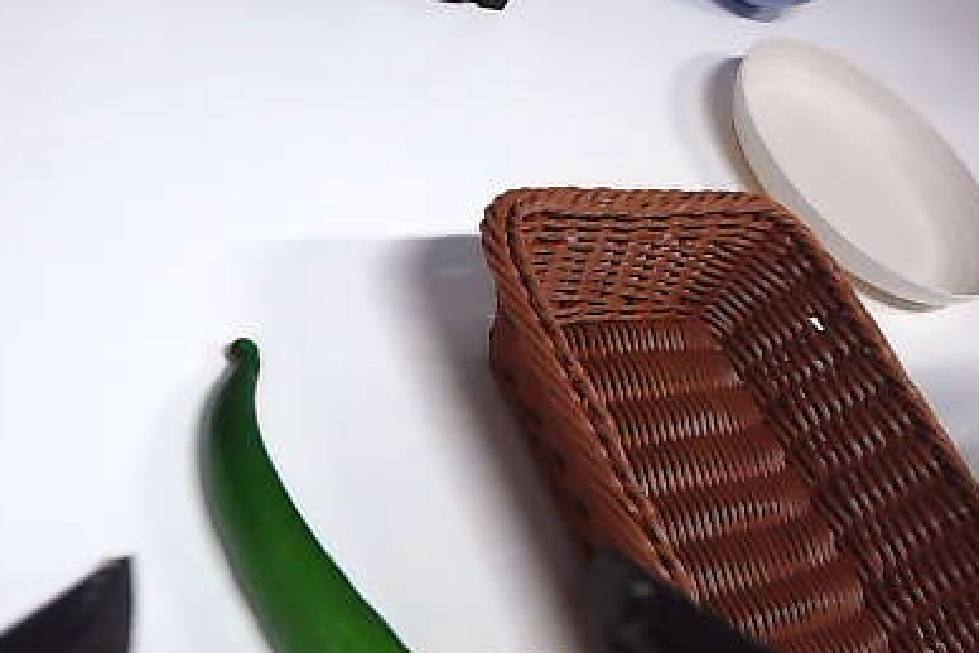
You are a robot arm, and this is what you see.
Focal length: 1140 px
The Euclidean distance from the gripper fingertips to the basket near <775, 462> is 41.5 centimeters.
In this image, the cucumber near <309, 588> sits on the gripper's left.
